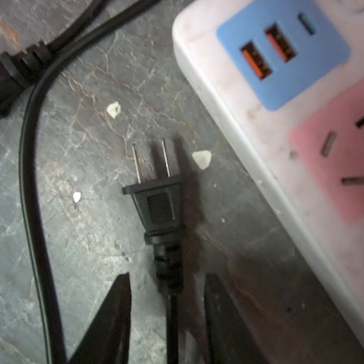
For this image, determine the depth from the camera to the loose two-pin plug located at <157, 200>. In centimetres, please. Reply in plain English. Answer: The loose two-pin plug located at <157, 200> sits about 10.0 cm away.
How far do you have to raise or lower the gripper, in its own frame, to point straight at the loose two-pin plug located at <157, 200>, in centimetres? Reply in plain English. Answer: About 2.6 cm up.
